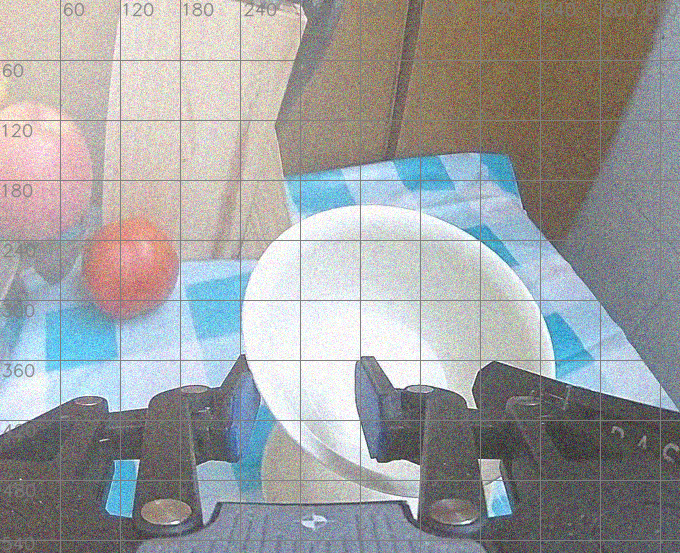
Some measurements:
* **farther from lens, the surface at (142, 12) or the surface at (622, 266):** surface at (622, 266)
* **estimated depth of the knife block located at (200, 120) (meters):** 0.29
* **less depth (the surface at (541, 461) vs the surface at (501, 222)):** surface at (541, 461)
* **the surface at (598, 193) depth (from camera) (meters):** 0.66
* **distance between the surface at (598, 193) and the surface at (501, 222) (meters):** 0.33
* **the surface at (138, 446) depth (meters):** 0.09
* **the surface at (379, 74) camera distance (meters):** 0.41
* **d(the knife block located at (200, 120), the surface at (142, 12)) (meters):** 0.08
